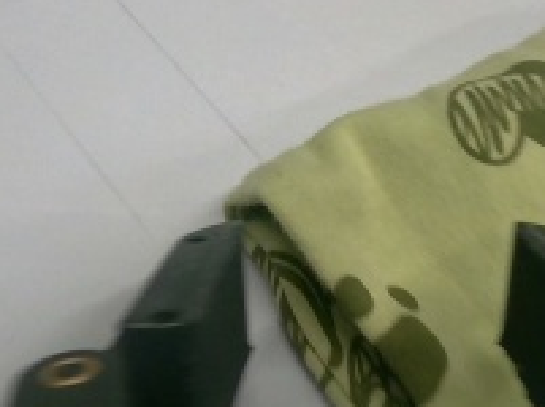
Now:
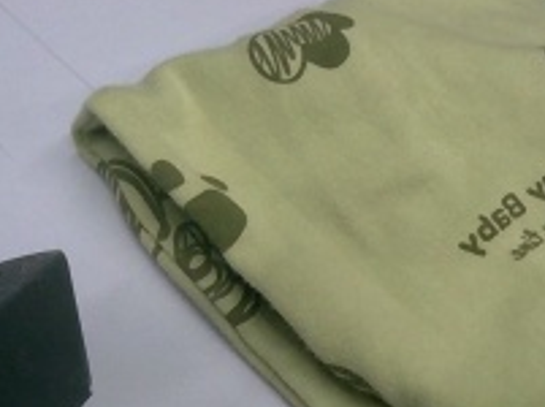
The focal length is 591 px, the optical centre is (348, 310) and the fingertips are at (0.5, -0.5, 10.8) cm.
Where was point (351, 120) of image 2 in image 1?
out of view
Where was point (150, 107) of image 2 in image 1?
[325, 188]
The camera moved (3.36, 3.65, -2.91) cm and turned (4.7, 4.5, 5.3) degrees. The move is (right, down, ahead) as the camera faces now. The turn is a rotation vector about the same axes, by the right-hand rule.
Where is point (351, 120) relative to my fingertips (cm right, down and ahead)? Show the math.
In image 1: out of view, so can't triangulate
Depth: about 15.0 cm
Right of the camera = (x - centre x) * depth / focal length = (351 - 348) * 15.0 / 591 = 0.1 cm
Down from the camera = (y - centre y) * depth / focal length = (120 - 310) * 15.0 / 591 = -4.8 cm
Offset = (right, down, depth) - fingertips = (0.1, -4.8, 15.0) - (0.5, -0.5, 10.8) = (-0.4, -4.3, 4.2) cm
Is that point where the fingertips would close? no
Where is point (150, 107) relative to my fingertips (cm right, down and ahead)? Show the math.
In image 1: (325, 188)
Lens distortion: small
Without the rotation = (325, 188) rotated by (-4.7, -4.5, -5.3) degrees = (270, 242)
Disparity in y = 242 - 107 = 135 px
Pixels from centre = 242 - 310 = -68 px
Depth = (focal length * move down - pixels from centre * move ahead) / disparity = (591 * 3.65 - (-68) * (-2.91)) / 135 = (2157.15 - 197.88) / 135 = 1959.27 / 135 = 14.5 cm
Right of the camera = (x - centre x) * depth / focal length = (150 - 348) * 14.5 / 591 = -4.9 cm
Down from the camera = (y - centre y) * depth / focal length = (107 - 310) * 14.5 / 591 = -5.0 cm
Offset = (right, down, depth) - fingertips = (-4.9, -5.0, 14.5) - (0.5, -0.5, 10.8) = (-5.4, -4.5, 3.7) cm
Is that point where the fingertips would close? no
